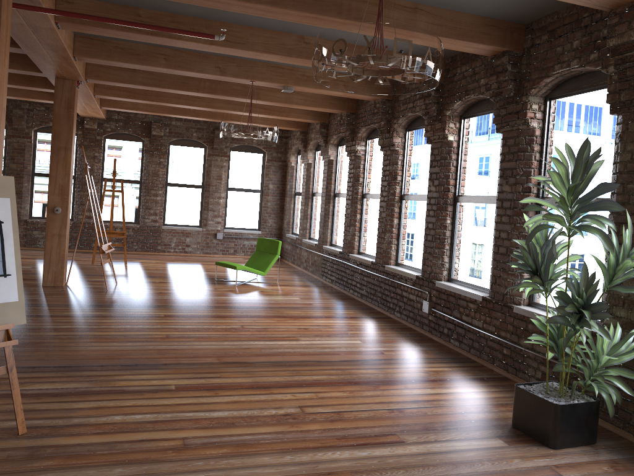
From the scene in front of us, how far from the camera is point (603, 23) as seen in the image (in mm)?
4366

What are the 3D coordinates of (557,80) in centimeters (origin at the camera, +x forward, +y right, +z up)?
(501, 220, 121)

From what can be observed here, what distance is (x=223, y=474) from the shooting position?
3.04m

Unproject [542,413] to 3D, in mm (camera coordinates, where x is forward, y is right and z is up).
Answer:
(3764, 1549, -1378)

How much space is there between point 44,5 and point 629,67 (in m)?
4.86

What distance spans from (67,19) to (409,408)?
481cm

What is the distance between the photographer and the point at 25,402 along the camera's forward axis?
383 centimetres

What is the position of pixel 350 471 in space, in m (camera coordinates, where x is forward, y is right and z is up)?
(3.17, 0.20, -1.50)

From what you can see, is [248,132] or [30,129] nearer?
[248,132]

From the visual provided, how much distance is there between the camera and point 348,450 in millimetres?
3450

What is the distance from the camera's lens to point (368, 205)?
9216mm

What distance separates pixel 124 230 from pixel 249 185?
3.78 m

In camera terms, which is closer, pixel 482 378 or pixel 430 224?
pixel 482 378

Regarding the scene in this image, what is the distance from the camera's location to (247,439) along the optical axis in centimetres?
350

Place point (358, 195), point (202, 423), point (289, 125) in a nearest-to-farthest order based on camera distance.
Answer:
point (202, 423) < point (358, 195) < point (289, 125)

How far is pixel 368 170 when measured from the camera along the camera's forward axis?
9.37 meters

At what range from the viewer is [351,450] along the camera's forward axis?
3.45 metres

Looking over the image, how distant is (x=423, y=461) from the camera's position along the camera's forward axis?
3.37m

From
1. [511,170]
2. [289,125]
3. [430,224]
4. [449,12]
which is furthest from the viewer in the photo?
[289,125]

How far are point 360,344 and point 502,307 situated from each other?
1.59m

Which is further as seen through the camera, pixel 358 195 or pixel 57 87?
pixel 358 195

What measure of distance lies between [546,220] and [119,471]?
124 inches

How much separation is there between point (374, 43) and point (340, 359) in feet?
11.2
